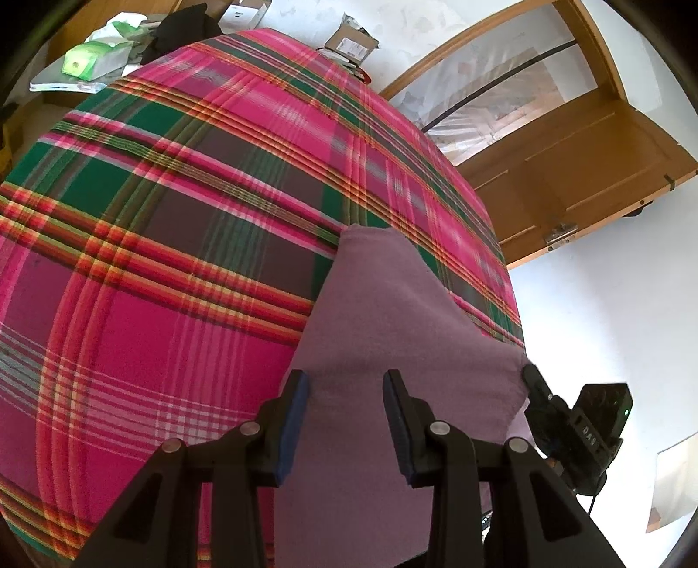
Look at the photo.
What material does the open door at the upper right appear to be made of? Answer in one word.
Wood

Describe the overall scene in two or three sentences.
Two dark robot grippers are working with a plain mauve cloth over a surface covered in bright pink, green and yellow plaid fabric. Small boxes and other clutter sit beyond the far edge of the plaid. A brown cabinet with an open door stands near a white wall at the upper right.

Which is at a greater distance from the camera, point (336, 521) or point (558, 230)? Reply in plain English.
point (558, 230)

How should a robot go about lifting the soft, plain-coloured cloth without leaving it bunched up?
Pinch it firmly near an edge or corner and raise it slowly so that it hangs freely and can be spread out.

From the camera's point of view, is point (531, 418) or point (299, 254) farther away? Reply in plain English.
Point (531, 418), by depth.

What's the distance to the plaid bedspread at (175, 262) from the camera position? In cm, please. Reply in plain English.
About 11.9 centimetres from the camera.

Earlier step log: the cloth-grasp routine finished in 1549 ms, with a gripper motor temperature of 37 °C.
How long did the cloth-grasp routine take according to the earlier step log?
The cloth-grasp routine took 1549 ms.

